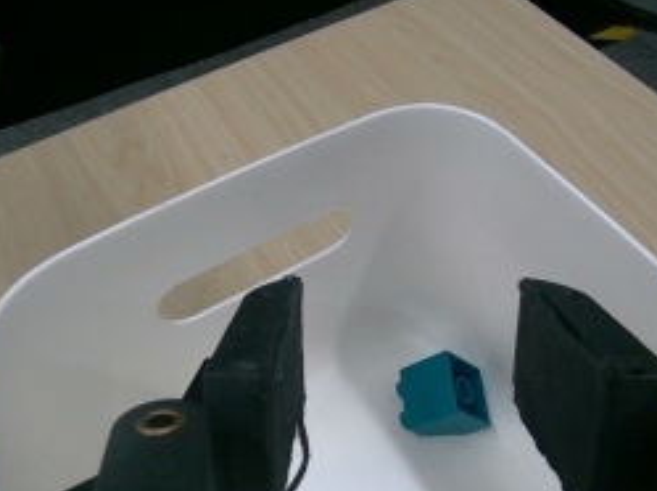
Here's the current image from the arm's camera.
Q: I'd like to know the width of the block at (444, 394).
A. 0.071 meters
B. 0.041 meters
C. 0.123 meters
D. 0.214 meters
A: B
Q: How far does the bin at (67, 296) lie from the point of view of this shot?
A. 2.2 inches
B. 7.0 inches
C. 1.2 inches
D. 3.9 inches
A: B
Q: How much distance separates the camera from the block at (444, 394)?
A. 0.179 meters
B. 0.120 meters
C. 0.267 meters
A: C
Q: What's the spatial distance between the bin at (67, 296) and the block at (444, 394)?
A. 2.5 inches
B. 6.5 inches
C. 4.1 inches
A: B
